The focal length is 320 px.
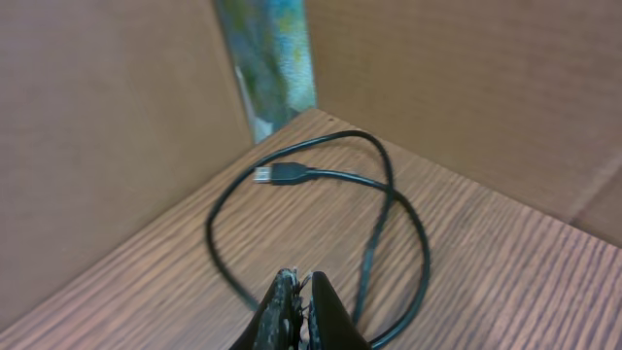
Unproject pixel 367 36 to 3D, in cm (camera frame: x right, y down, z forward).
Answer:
(4.0, -9.3, 21.3)

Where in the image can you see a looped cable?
[209, 235]

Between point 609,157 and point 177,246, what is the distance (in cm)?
25.4

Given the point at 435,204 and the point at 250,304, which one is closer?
the point at 250,304

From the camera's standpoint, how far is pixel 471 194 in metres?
0.213

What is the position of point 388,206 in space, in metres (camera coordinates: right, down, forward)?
(0.054, 0.022, 0.212)

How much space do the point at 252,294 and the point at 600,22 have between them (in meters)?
0.211

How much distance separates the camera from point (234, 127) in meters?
0.258

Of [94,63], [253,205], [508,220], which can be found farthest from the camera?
[253,205]

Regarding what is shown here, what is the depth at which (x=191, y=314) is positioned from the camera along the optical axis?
18.2 cm

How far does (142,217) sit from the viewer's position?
0.230m

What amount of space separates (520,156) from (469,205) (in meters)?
0.043

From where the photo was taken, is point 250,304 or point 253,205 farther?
point 253,205

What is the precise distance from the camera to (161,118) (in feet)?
0.690

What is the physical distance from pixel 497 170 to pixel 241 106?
19.0 centimetres

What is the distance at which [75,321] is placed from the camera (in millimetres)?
188

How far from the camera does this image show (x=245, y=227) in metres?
0.219

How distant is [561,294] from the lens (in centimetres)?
16.3
